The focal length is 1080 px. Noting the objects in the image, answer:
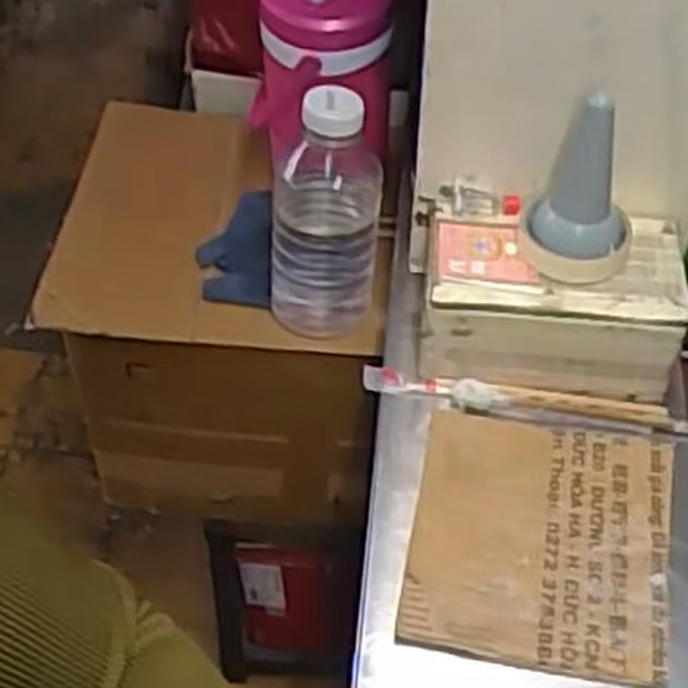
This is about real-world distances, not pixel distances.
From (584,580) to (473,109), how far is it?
34.8 centimetres

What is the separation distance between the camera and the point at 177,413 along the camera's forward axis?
3.603 ft

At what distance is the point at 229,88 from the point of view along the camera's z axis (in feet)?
3.979

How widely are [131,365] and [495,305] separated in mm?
420

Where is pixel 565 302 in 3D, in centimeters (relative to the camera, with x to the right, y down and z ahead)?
(16.4, -3.1, 79.6)

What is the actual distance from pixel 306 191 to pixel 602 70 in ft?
0.960

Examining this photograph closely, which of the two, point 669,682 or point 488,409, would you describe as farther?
point 488,409

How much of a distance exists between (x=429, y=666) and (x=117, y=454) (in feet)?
1.816

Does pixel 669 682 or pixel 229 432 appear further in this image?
pixel 229 432

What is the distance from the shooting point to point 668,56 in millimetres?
738

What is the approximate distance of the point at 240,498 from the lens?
118.9 cm

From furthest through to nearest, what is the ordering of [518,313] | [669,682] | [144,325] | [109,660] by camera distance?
[144,325], [518,313], [669,682], [109,660]

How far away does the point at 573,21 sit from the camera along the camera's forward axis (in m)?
0.734

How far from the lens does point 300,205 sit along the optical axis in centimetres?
95.6

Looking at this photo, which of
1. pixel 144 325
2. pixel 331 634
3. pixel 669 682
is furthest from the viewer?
pixel 331 634

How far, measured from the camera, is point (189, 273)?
1.085m

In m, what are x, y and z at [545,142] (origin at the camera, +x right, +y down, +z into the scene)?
(0.150, -0.150, 0.802)

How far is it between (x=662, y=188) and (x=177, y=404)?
524mm

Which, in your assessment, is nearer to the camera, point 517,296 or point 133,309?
point 517,296

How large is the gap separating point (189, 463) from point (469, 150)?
0.494 meters

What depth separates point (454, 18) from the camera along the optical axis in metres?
0.752

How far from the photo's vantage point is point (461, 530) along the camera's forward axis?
752mm

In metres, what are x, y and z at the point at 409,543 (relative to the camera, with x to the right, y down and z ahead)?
(0.045, 0.139, 0.751)
